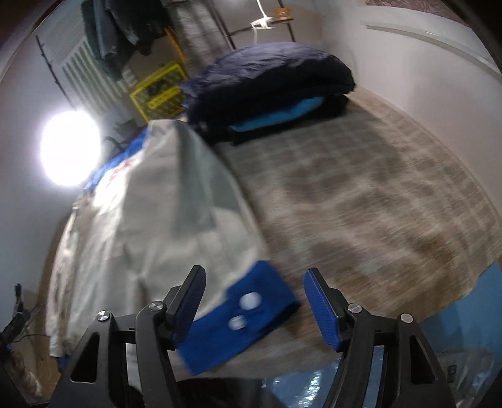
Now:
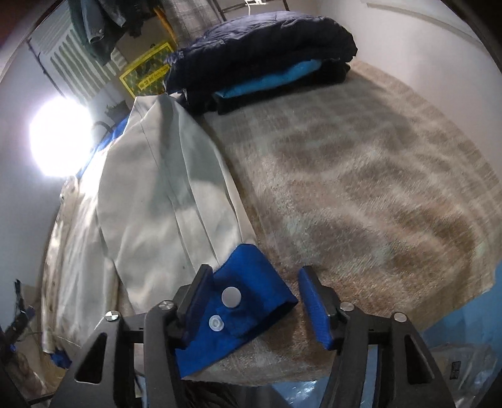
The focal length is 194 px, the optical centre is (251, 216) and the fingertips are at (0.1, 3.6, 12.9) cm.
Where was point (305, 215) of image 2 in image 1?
[307, 237]
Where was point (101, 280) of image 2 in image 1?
[124, 291]
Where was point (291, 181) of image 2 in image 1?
[296, 211]
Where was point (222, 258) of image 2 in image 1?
[242, 272]
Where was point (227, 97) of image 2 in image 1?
[241, 131]
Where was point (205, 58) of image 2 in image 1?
[221, 94]
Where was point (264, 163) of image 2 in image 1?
[274, 195]
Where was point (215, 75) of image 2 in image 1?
[229, 110]
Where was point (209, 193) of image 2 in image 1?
[228, 219]
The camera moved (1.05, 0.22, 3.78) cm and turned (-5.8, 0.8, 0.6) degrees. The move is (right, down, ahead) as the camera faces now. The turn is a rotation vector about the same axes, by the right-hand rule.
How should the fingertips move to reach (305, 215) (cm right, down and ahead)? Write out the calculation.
Same point in image 1: (307, 237)
Lens distortion: small
Without the rotation = (307, 237) rotated by (5.8, -0.8, -0.6) degrees = (304, 217)
Parallax in y = 217 − 215 = 2 px, too small to triangulate
Depth by eye ≈ 13.5 cm
Right of the camera = (x − centre x) × depth ÷ focal length = (305 − 251) × 13.5 ÷ 194 = 3.8 cm
Down from the camera = (y − centre y) × depth ÷ focal length = (215 − 216) × 13.5 ÷ 194 = -0.1 cm
From the fingertips = (right, down, depth) − fingertips = (3.8, -0.1, 13.5) − (0.1, 3.6, 12.9) = (3.7, -3.7, 0.6) cm
Would closing now pinch that exact spot? no
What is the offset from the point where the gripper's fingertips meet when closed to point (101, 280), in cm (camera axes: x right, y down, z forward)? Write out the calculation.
Same point in image 1: (124, 291)
Lens distortion: too large to triangulate
Depth by eye ≈ 16.3 cm
Right of the camera ≈ -17.0 cm
Down from the camera ≈ 7.2 cm
From the fingertips = (right, down, depth) − fingertips = (-17.0, 7.2, 16.3) − (0.1, 3.6, 12.9) = (-17.1, 3.6, 3.4) cm
Would closing now pinch that exact spot? no
